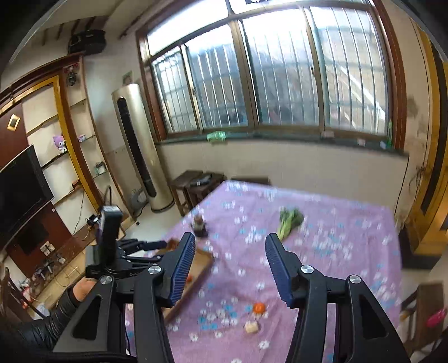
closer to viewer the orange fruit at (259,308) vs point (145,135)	orange fruit at (259,308)
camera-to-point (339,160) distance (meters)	1.13
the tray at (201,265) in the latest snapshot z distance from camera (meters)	0.54
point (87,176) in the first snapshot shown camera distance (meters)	1.54
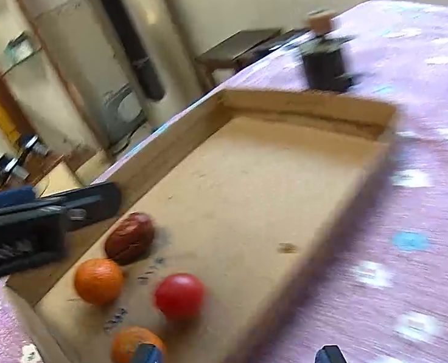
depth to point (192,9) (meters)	1.93
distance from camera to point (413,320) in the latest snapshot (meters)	0.18
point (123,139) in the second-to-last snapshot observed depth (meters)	1.73
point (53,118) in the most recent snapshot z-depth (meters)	1.95
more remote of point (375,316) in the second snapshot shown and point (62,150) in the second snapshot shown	point (62,150) in the second snapshot shown
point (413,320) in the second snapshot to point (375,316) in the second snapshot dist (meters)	0.02
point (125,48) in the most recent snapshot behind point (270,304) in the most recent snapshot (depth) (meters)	1.65
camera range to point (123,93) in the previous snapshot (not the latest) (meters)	1.43
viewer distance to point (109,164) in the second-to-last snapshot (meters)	1.82
